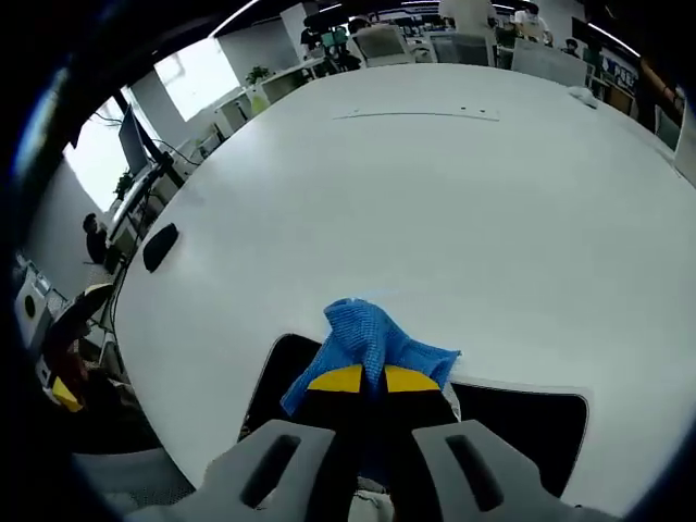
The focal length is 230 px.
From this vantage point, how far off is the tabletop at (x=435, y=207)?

Maybe 19.4 centimetres.

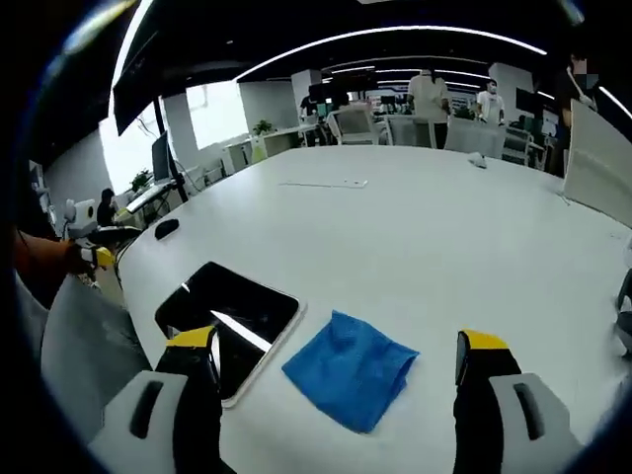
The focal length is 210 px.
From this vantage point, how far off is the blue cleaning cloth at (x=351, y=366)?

Maybe 16.3 centimetres.

